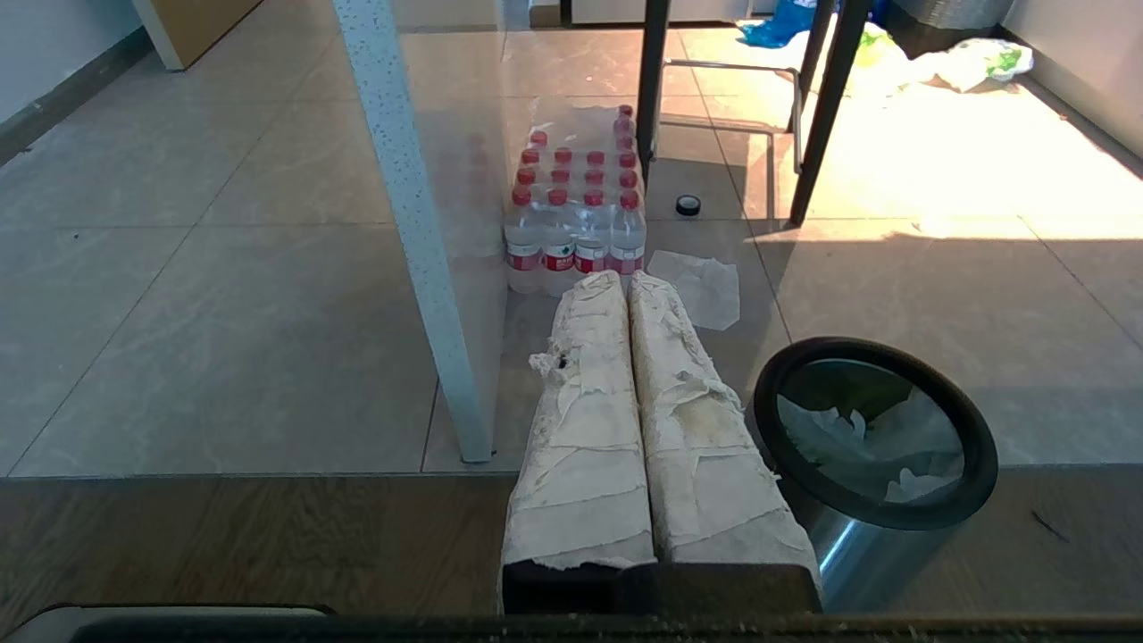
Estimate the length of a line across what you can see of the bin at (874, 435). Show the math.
True size ~ 22.1 cm
Opposite edges: (836, 337), (924, 564)
Apparent size = sqrt((924 - 836)**2 + (564 - 337)**2) = 243 px
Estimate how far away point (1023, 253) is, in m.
1.22
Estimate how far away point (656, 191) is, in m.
1.40
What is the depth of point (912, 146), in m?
1.54
